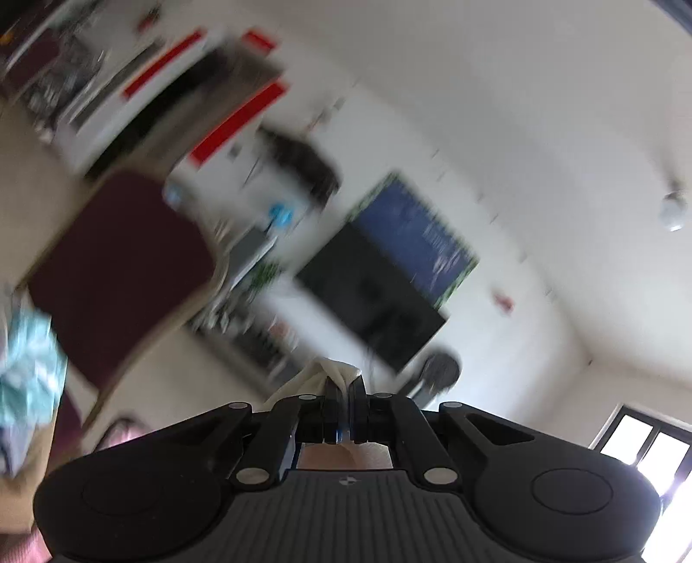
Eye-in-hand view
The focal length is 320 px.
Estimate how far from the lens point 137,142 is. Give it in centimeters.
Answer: 288.0
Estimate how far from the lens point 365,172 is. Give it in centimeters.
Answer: 260.8
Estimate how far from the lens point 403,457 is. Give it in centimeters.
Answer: 7.0
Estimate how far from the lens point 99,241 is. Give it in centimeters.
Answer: 51.2
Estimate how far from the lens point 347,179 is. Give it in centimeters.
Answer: 259.1
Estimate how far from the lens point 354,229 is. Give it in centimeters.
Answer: 261.7
